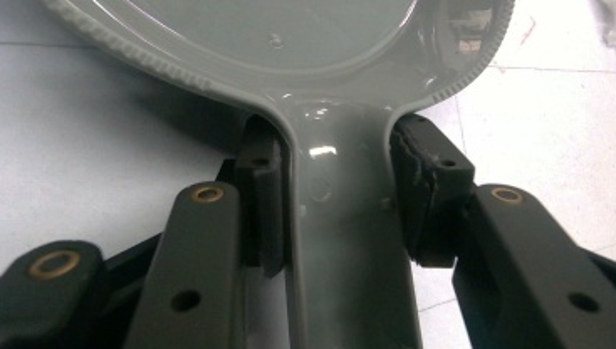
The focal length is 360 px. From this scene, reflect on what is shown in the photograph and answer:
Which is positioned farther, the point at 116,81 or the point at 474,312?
the point at 116,81

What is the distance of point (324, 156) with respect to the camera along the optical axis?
9.0cm

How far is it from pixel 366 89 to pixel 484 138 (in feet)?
0.230

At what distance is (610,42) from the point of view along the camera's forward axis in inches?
7.76

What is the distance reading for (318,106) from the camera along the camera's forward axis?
0.096m

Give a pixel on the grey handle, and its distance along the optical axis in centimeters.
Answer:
[343,225], 8.4 centimeters

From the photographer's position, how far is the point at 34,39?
86mm

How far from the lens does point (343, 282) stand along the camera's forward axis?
0.259ft

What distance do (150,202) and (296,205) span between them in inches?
1.53

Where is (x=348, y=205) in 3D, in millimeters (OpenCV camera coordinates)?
(10, 7, 87)

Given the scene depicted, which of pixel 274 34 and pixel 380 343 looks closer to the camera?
pixel 380 343

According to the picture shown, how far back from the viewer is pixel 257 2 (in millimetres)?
103

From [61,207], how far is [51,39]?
4.1 cm

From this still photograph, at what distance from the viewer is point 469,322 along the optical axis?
74 mm

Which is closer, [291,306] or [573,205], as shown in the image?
[291,306]

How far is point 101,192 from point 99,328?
39mm

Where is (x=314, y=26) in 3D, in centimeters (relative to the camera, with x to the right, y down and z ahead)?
(0.2, -4.4, 10.8)

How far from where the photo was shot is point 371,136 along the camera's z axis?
9.5 cm
